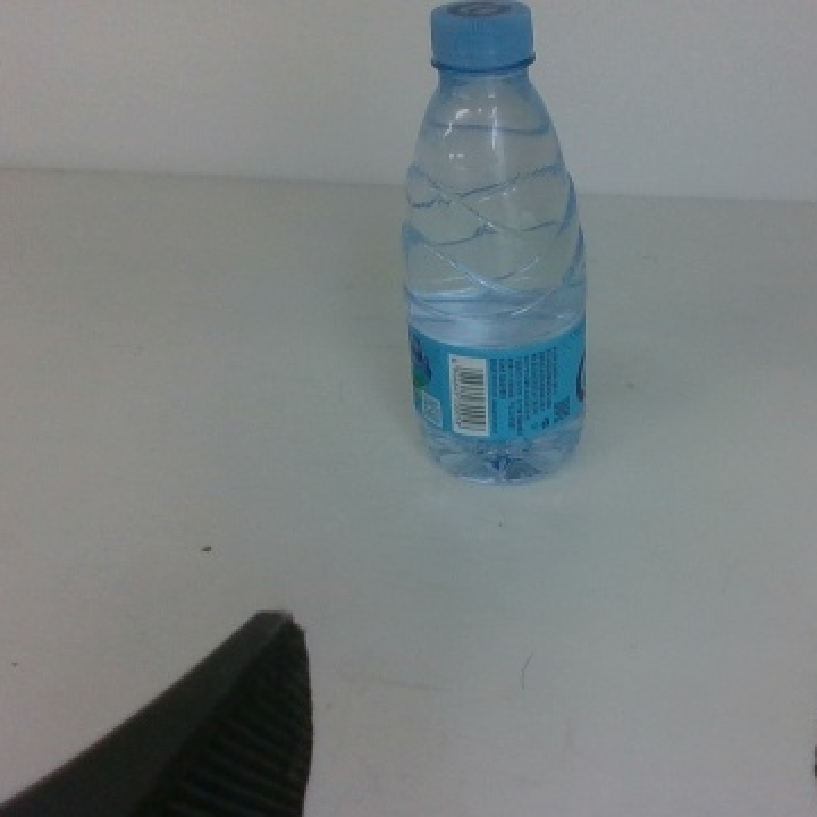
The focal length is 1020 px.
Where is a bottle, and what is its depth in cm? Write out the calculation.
Location: (493, 225)
Edge pixels: (405, 242), (582, 242)
Size in the image = 582 − 405 = 177 px
Real size ≈ 6.0 cm
Depth = focal length × real size ÷ size in the image = 1020 × 6.0 ÷ 177 = 34.6 cm
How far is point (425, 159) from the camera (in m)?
0.334
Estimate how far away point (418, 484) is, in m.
0.401
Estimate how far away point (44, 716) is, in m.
0.308
